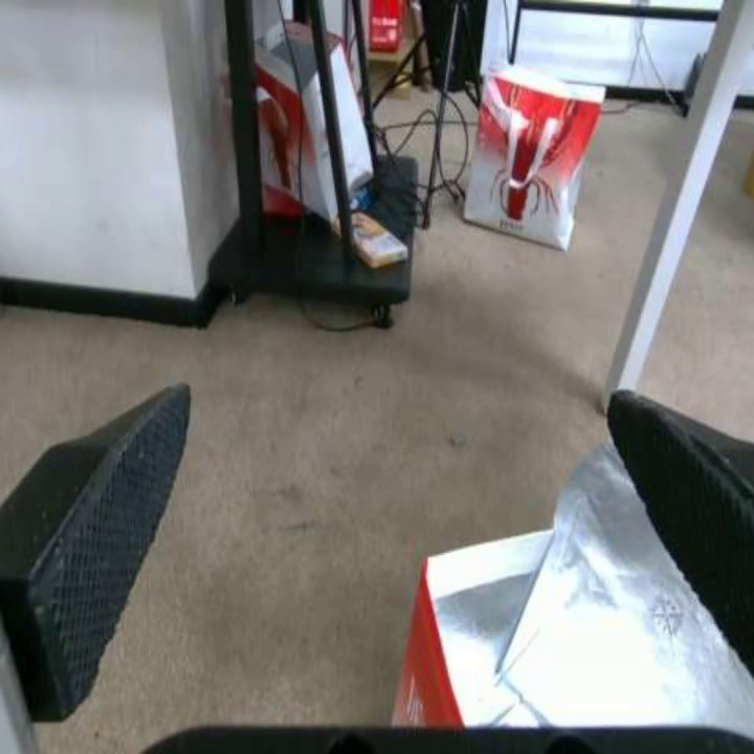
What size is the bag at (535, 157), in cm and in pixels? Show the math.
Actual span ≈ 26.5 cm
Edge pixels: (476, 143), (581, 168)
Span in pixels = sqrt((581 - 476)^2 + (168 - 143)^2) = 108 px
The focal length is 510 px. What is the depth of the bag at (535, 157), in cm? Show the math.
Distance = focal length * actual span / span in pixels = 510 * 26.5 / 108 = 125.1 cm
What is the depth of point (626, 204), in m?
1.60
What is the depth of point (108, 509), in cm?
8.2
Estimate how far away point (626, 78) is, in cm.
258.9
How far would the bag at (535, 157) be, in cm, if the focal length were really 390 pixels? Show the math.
Distance = focal length * actual span / span in pixels = 390 * 26.5 / 108 = 95.7 cm
